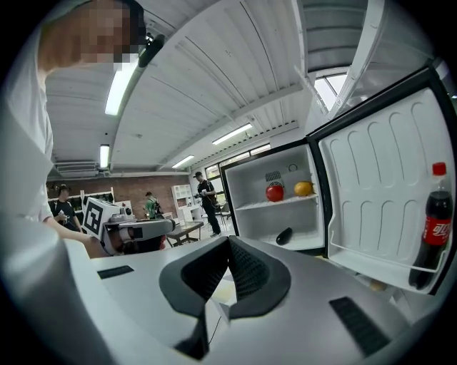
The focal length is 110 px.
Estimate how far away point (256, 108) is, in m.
2.040
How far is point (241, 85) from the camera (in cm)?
155.6
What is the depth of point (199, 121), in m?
2.369
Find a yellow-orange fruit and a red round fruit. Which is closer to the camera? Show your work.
Yellow-orange fruit: pixel (303, 187), depth ≈ 37.4 cm
Red round fruit: pixel (275, 190), depth ≈ 43.3 cm
Comparison: 37.4 < 43.3
Answer: yellow-orange fruit
